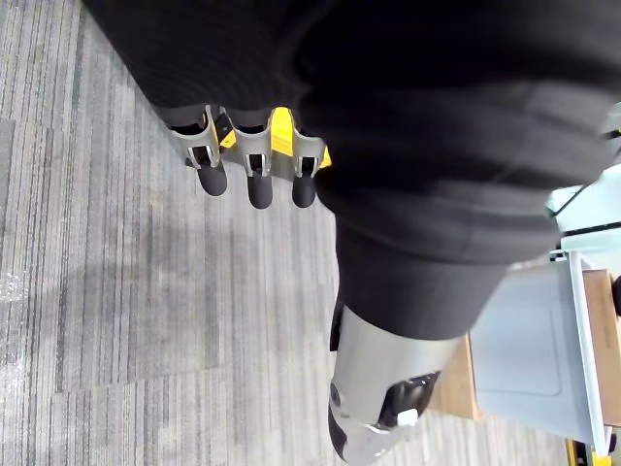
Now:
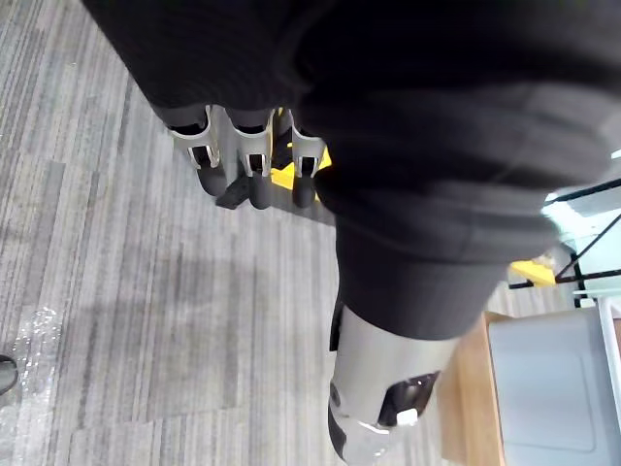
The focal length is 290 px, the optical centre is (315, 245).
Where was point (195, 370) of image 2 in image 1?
[175, 333]
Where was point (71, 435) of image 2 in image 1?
[50, 399]
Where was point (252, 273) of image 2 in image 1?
[229, 236]
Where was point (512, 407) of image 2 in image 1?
[485, 357]
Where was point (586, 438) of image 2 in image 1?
[552, 383]
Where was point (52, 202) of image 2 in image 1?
[4, 162]
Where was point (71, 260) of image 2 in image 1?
[31, 224]
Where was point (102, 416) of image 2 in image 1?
[80, 379]
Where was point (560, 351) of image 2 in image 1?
[531, 305]
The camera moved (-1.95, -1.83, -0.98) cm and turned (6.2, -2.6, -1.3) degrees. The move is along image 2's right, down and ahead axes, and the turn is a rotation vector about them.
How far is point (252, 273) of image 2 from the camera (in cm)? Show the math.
In image 1: (229, 236)
Lens distortion: small
Without the rotation = (229, 236) rotated by (-6.2, 2.6, 1.3) degrees = (243, 266)
Shift in x = 243 − 252 = -9 px, too small to triangulate
Estimated depth ≈ 72.2 cm
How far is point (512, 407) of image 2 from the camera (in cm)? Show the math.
In image 1: (485, 357)
Lens distortion: small
Without the rotation = (485, 357) rotated by (-6.2, 2.6, 1.3) degrees = (509, 403)
Shift in y = 403 − 407 = -4 px, too small to triangulate
Estimated depth ≈ 94.3 cm
